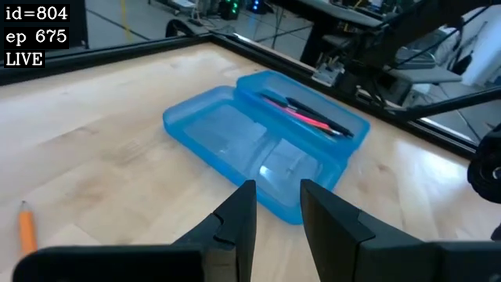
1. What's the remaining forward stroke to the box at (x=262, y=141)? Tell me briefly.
About 24.1 centimeters, forward only.
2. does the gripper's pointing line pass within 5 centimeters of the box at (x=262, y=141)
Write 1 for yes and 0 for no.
0
